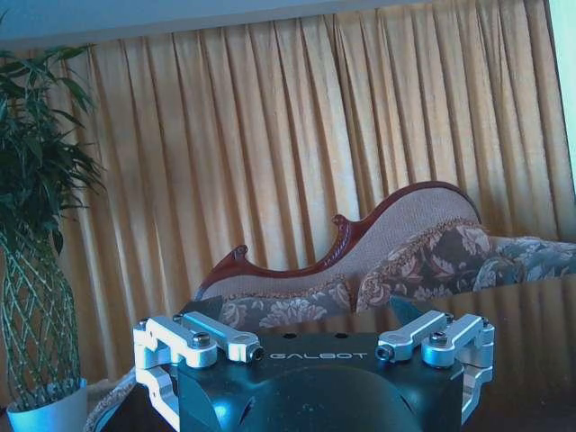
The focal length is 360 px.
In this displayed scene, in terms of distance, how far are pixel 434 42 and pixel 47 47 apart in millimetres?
2621

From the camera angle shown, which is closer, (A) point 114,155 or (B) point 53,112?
(B) point 53,112

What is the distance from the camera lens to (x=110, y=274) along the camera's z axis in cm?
241.4

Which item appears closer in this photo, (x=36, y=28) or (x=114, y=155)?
(x=36, y=28)

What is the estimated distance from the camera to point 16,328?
1.686 metres

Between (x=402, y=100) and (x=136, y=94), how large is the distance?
73.68 inches

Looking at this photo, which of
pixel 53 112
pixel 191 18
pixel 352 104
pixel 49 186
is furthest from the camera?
pixel 352 104

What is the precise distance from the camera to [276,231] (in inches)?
97.92

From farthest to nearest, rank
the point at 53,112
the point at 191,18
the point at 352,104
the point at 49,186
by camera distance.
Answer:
1. the point at 352,104
2. the point at 191,18
3. the point at 53,112
4. the point at 49,186

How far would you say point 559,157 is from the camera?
2582 millimetres

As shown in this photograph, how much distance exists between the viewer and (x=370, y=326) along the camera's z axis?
27.01 inches

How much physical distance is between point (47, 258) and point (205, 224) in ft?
3.144

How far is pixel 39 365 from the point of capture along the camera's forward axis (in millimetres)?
1743

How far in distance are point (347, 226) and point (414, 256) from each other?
1.363 feet

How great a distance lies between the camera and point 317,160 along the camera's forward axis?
248.9 centimetres

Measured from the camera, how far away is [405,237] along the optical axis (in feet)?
6.230

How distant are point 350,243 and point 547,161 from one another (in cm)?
177.6

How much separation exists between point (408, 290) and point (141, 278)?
1762 millimetres

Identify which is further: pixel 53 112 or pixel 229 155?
pixel 229 155

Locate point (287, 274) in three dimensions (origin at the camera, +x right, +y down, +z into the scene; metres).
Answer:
(-0.009, 0.298, 1.945)

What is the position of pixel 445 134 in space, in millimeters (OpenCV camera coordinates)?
(1142, -631, 2586)

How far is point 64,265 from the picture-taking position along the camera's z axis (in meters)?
2.354

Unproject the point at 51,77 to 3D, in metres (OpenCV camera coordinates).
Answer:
(-1.297, -0.780, 1.922)
